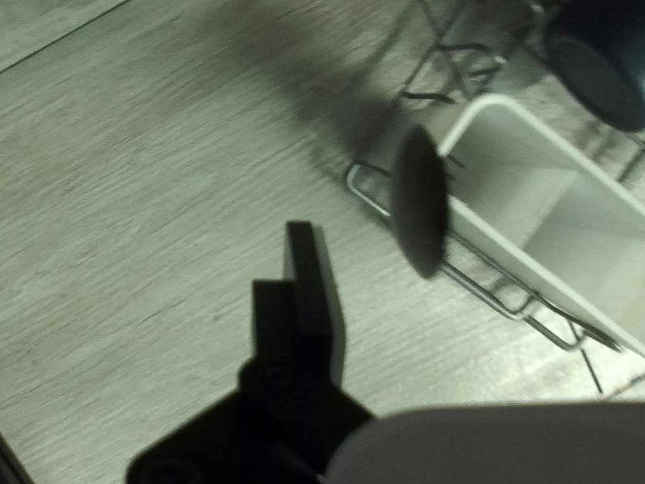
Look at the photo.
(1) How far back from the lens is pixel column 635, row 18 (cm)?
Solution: It's 29.7 centimetres away.
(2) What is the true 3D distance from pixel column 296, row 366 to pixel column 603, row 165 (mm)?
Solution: Looks like 324 millimetres.
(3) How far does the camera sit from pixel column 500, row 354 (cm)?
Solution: Depth: 39.8 centimetres.
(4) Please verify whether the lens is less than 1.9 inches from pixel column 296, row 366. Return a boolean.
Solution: False
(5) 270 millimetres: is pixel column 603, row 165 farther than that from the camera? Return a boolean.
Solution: True
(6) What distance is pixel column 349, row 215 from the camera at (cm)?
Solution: Estimated at 36.4 centimetres.
